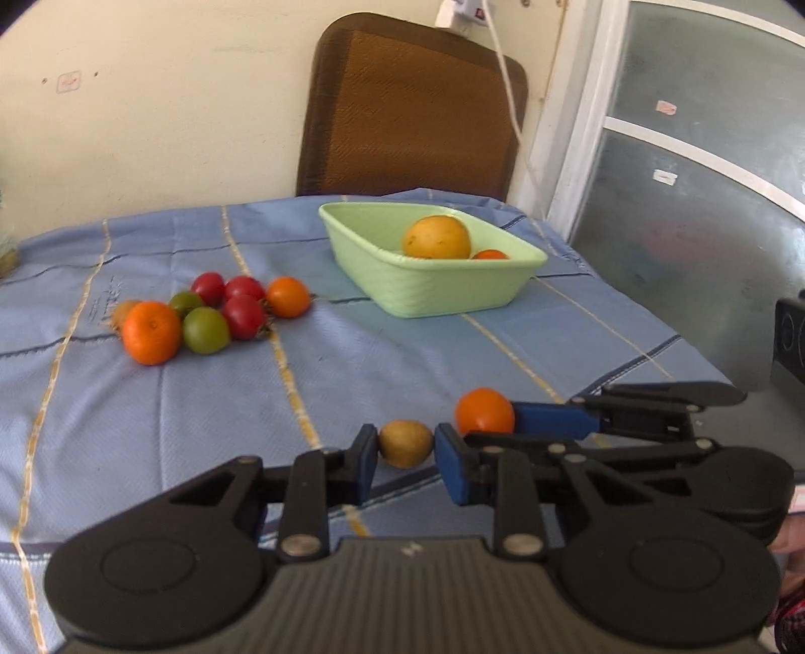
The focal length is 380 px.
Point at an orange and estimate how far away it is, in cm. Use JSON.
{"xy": [152, 328], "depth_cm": 17.4}
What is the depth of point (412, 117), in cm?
45.5
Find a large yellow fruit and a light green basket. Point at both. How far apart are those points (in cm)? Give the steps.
Large yellow fruit: pixel (434, 237), depth ≈ 30.9 cm
Light green basket: pixel (401, 277), depth ≈ 25.2 cm
Gap across the image ≈ 5.3 cm
Depth gap = 30.9 - 25.2 = 5.7 cm
Straight-line distance = √(gap across the image² + depth gap²) = √(5.3² + 5.7²) = 7.8 cm
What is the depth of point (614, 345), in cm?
31.8
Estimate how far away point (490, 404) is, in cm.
17.3
